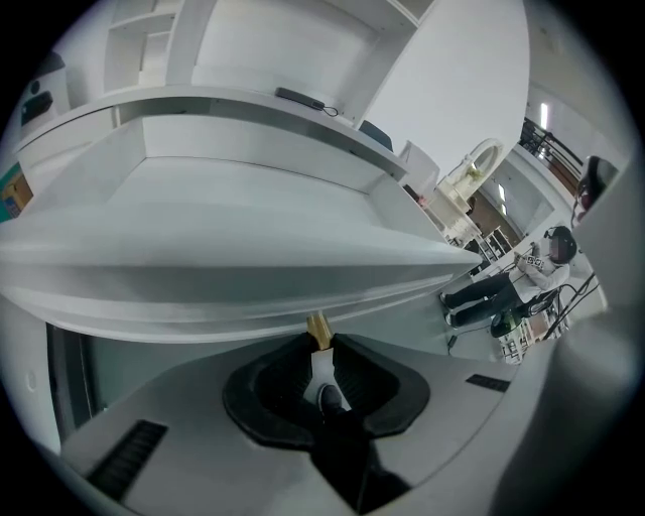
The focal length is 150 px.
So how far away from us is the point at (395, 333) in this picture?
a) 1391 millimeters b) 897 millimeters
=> b
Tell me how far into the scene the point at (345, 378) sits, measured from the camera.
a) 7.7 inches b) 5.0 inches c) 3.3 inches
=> c
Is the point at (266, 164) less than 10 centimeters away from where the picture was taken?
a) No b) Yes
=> a
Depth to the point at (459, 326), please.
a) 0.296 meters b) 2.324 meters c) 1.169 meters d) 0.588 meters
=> c
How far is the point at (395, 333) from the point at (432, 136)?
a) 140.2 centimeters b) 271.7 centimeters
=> a
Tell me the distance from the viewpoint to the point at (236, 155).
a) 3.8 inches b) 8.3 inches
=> b
